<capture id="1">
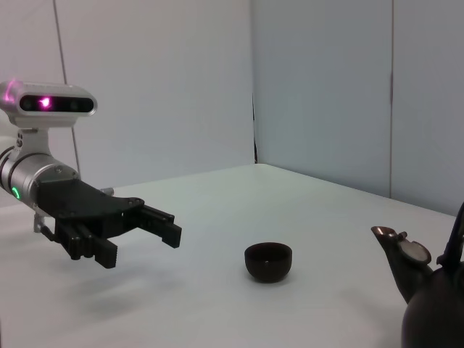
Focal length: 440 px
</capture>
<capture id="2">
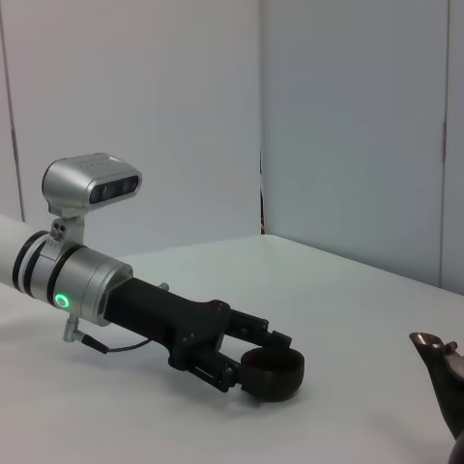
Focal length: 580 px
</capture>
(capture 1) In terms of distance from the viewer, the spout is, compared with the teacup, closer.
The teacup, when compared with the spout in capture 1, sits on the left.
